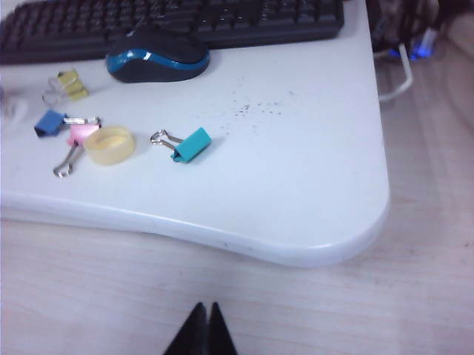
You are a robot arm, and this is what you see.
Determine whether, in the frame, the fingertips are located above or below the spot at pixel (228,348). above
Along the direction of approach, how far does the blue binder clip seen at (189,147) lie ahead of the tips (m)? 0.137 metres
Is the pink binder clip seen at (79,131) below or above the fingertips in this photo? above
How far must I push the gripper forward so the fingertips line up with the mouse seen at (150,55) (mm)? 247 millimetres
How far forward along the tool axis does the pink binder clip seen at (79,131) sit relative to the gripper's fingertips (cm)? 17.4 centimetres
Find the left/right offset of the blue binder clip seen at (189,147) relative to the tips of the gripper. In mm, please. left by 28 millimetres
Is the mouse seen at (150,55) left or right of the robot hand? left
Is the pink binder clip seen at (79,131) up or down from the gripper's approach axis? down
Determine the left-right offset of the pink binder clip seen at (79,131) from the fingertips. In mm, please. left by 118 millimetres
